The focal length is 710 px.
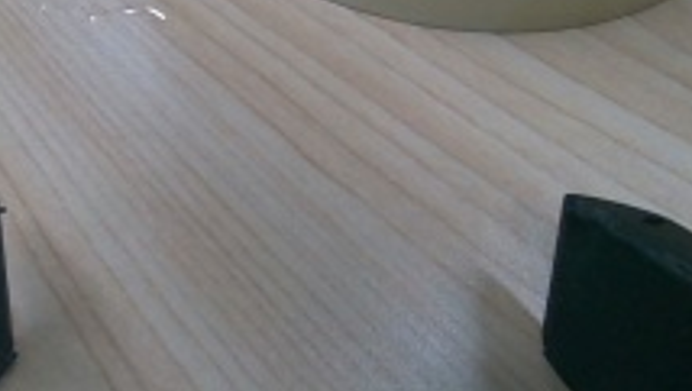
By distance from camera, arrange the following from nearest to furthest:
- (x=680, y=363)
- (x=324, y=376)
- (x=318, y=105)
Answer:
1. (x=680, y=363)
2. (x=324, y=376)
3. (x=318, y=105)

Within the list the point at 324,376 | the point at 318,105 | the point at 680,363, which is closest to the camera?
the point at 680,363

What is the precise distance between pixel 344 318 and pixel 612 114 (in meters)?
0.062

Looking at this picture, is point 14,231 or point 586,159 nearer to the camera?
point 14,231

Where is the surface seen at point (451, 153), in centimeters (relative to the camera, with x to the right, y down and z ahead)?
(1.7, -0.7, 12.3)

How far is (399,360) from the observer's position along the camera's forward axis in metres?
0.104

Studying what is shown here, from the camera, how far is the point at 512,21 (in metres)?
0.135

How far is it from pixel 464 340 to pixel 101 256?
55mm

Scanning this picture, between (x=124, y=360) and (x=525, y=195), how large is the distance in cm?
6.9

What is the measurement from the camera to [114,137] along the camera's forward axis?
114 mm

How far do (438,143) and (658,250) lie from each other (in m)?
0.053

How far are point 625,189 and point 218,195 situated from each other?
6.7 centimetres

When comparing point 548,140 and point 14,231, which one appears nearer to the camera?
point 14,231

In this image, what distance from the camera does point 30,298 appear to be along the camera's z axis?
3.89 inches

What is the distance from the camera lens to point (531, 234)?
11.8cm

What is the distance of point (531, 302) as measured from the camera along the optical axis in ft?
0.368

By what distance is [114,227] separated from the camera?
4.19 inches

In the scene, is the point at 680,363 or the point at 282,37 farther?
the point at 282,37

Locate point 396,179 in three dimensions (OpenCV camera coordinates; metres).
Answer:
(0.008, -0.003, 0.119)

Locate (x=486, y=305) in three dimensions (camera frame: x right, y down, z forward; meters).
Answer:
(0.020, 0.016, 0.111)

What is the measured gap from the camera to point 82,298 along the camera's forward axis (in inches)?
3.95

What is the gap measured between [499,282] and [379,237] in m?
0.019

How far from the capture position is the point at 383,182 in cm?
11.8
